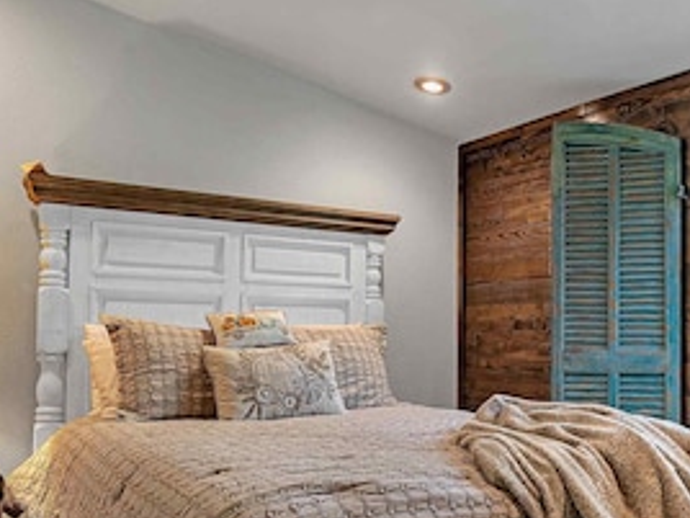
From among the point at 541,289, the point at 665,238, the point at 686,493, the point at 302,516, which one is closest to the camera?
the point at 302,516

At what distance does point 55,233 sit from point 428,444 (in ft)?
6.69

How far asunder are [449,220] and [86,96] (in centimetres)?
202

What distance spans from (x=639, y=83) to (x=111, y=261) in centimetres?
252

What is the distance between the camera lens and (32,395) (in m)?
3.61

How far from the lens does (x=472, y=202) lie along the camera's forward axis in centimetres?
467

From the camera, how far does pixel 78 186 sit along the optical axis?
3579mm

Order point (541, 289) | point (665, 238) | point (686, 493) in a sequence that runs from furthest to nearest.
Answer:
point (541, 289)
point (665, 238)
point (686, 493)

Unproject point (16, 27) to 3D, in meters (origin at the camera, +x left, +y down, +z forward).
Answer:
(1.39, -0.97, 3.79)

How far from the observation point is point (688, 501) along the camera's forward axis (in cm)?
191

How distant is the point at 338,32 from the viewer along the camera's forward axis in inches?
148

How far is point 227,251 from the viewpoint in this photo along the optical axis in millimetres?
3908

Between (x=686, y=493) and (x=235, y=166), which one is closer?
(x=686, y=493)

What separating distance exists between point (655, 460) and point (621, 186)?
1768 millimetres

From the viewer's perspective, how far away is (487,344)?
14.4ft

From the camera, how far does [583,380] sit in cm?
350

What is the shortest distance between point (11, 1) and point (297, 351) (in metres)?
1.98

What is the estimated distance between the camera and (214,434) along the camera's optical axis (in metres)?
2.60

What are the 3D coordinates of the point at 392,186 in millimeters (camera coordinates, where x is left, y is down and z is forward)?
(-287, -392, 4552)

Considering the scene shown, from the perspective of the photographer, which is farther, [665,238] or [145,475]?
[665,238]

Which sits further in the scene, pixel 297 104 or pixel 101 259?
pixel 297 104

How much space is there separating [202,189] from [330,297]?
82cm

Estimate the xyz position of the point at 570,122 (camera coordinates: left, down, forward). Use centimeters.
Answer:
(-114, -67, 395)
